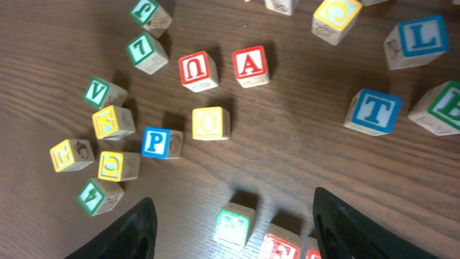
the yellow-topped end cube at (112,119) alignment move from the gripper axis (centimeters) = left by 12.8 / down by 2.6
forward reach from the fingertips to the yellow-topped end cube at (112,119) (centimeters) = 16.3
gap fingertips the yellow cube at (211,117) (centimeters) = 13.7
